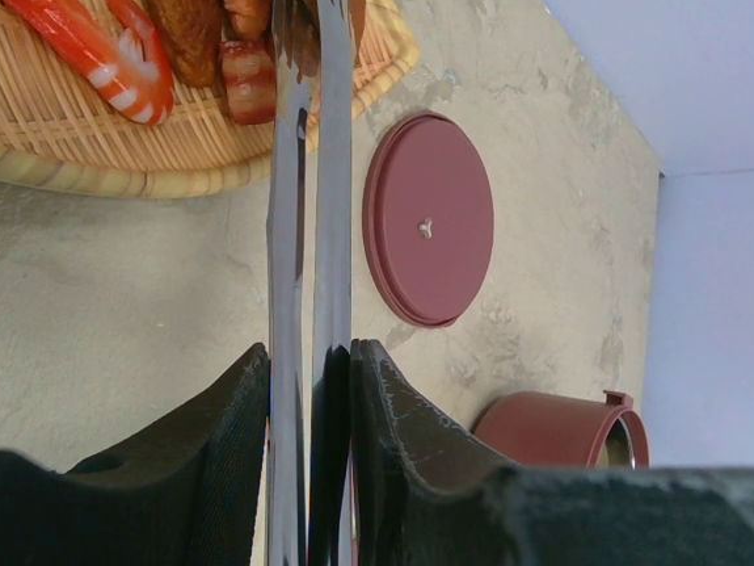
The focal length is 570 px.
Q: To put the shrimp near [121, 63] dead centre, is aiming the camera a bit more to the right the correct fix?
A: no
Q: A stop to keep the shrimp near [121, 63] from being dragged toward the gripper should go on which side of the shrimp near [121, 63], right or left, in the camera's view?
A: right
